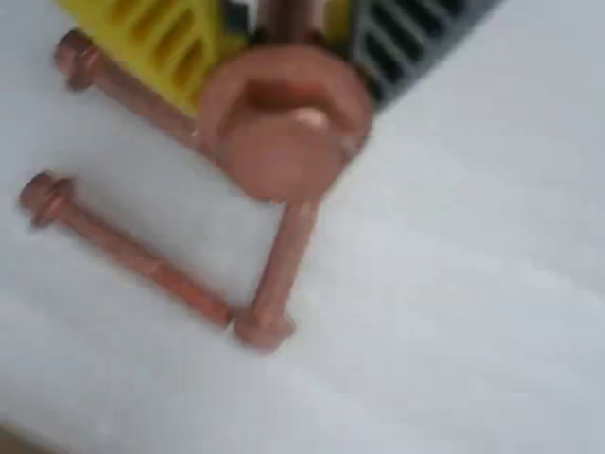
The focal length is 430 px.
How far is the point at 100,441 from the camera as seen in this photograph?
8.37 inches

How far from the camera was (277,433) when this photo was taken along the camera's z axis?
0.729ft

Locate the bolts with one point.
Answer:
(124,256)

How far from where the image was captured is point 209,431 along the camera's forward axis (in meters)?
0.22

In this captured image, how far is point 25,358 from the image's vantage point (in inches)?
8.67

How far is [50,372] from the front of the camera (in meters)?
0.22

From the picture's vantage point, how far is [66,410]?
21.5cm
